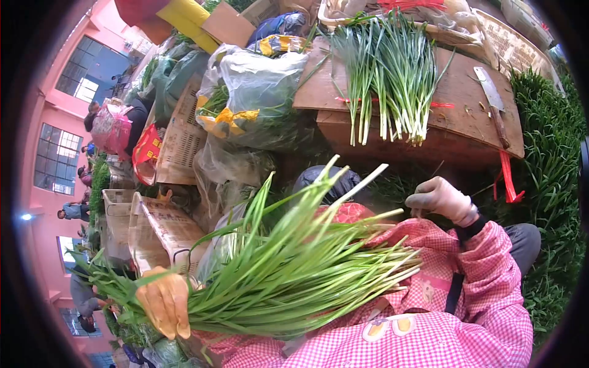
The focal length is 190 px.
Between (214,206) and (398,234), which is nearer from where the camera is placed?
(398,234)

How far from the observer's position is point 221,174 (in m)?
0.690

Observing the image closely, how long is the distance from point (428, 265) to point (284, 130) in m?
0.578

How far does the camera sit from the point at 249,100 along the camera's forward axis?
0.515 m

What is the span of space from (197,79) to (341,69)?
2.498ft

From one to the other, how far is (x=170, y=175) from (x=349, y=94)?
91.7 centimetres

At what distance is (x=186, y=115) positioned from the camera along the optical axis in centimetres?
80.3

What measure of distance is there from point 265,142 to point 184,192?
75.8 cm

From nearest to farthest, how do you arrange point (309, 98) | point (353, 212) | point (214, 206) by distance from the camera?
point (353, 212), point (309, 98), point (214, 206)

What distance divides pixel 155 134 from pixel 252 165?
25.69 inches

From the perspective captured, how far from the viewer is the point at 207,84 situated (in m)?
0.618

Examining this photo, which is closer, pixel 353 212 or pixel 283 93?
pixel 353 212

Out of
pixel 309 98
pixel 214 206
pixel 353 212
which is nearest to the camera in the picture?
pixel 353 212

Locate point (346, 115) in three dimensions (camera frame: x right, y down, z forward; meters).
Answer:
(0.107, -0.183, 0.471)

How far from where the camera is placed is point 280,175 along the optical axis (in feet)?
3.004

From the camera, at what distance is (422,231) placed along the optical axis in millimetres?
402

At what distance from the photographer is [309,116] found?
630mm

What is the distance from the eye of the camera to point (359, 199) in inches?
26.40

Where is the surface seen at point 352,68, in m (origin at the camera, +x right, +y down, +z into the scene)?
(0.130, -0.327, 0.449)

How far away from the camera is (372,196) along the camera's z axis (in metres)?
0.656

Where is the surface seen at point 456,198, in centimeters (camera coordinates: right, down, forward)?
(24.6, 2.3, 23.6)

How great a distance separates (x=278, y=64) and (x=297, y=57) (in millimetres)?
108
